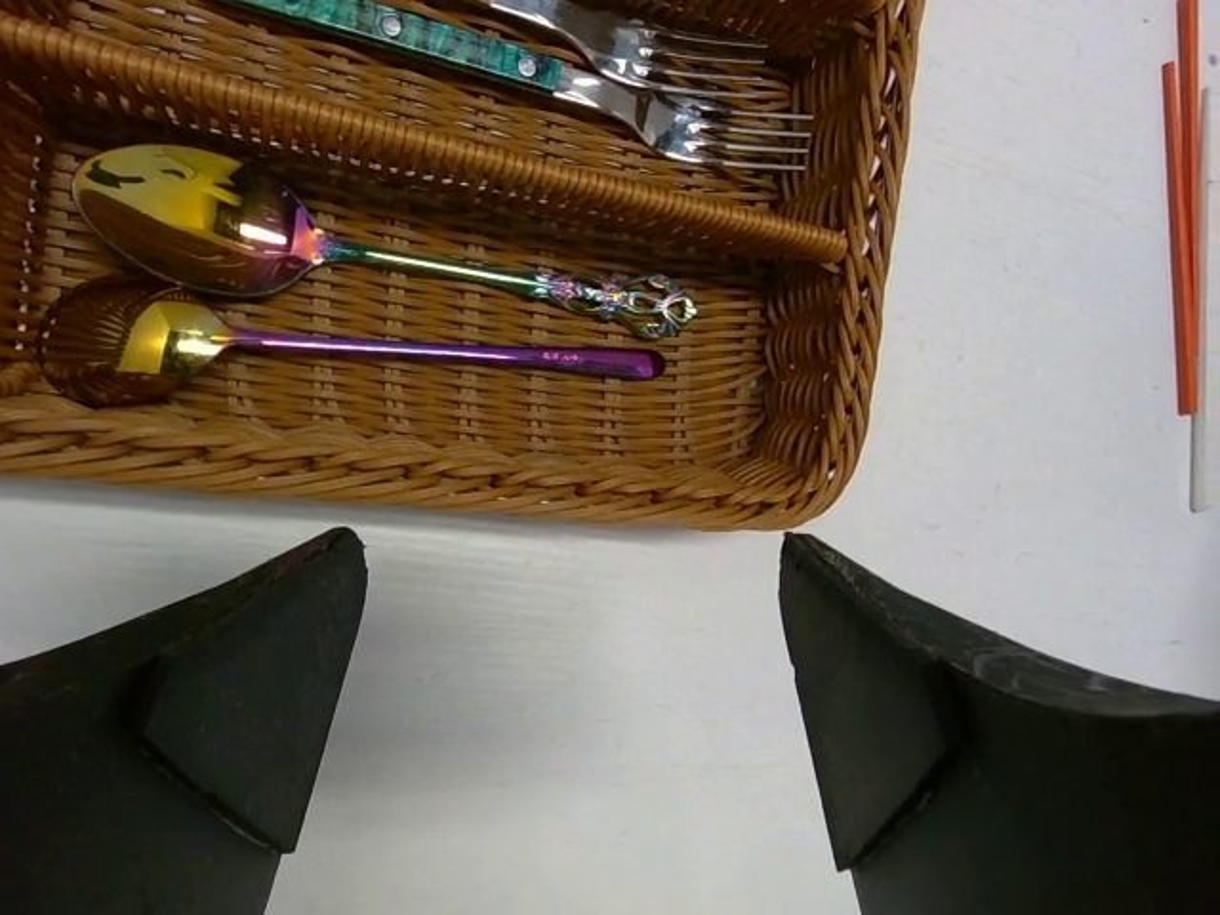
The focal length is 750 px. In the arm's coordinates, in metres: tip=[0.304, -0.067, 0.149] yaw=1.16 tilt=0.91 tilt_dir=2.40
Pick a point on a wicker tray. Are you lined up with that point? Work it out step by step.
Wicker tray: at (426, 162)
Spot straight below the gripper: (479, 512)
Error right in the picture ≈ -0.013 m
Error up in the picture ≈ 0.105 m
Picture right, in the arm's axes = (cos(yaw), sin(yaw)) = (cos(1.16), sin(1.16)) = (0.399, 0.917)
Picture up, in the arm's axes = (-sin(yaw), cos(yaw)) = (-0.917, 0.399)
Move = error right · picture right + error up · picture up = -0.013 · (0.399, 0.917) + 0.105 · (-0.917, 0.399) = (-0.101, 0.030) m
Goal = tip + move = (0.304, -0.067) + (-0.101, 0.030) = (0.203, -0.037) m
Length of the move = √((-0.101)² + 0.030²) = 0.105 m
Lined up (within 0.02 m)? 0.105 ≥ 0.02, so no
